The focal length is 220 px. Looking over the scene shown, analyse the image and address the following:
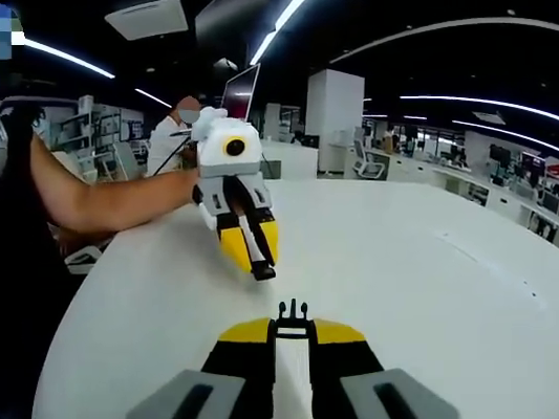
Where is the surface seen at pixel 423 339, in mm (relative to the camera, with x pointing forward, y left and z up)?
(138, -127, -114)

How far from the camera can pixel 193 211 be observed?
16.46 inches

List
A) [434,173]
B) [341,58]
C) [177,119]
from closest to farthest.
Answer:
[177,119]
[434,173]
[341,58]

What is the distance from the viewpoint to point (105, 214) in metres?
0.282

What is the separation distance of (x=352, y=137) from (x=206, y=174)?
4121 mm

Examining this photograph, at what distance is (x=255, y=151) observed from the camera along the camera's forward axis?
260mm

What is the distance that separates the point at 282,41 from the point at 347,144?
250.2 cm

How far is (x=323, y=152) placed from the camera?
4.862m

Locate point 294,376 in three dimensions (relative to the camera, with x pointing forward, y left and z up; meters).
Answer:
(0.119, -0.009, -0.114)

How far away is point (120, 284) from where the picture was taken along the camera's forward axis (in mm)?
189

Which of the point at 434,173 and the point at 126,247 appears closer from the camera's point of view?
the point at 126,247

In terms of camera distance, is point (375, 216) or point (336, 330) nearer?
point (336, 330)

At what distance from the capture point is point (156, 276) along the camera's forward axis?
0.214 metres

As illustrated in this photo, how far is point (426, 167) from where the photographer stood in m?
2.296

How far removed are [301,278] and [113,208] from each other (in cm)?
31.8

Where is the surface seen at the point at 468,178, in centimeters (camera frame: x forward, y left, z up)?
(177.9, -210.6, 39.6)

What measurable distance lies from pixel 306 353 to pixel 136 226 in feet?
1.139

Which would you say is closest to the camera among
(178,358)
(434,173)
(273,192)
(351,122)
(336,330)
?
(336,330)

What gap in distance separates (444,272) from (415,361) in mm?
174

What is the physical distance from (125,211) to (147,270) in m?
0.146

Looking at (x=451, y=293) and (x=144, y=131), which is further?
(x=144, y=131)

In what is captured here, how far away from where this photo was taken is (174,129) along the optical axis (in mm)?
1443

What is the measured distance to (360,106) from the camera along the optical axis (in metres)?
4.700
